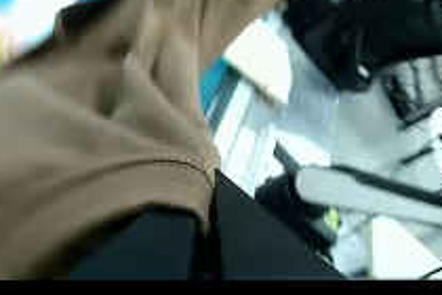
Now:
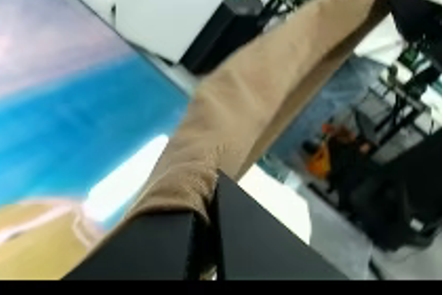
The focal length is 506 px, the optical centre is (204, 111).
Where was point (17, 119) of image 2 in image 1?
out of view
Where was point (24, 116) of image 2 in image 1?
out of view
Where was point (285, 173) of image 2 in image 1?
[266, 12]
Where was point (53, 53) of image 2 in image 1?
out of view
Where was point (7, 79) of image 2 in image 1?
out of view
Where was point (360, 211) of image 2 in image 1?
[314, 48]
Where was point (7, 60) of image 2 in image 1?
out of view
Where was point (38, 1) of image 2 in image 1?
out of view
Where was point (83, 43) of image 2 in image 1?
out of view
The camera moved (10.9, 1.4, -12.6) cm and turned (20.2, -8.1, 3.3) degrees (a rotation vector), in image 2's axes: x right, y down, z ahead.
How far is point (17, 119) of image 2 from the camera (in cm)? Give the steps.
Match in image 1: out of view, so can't triangulate
Depth by eye ≈ 91.1 cm
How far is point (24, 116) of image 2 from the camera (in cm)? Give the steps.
Match in image 1: out of view, so can't triangulate
Depth by eye ≈ 92.3 cm
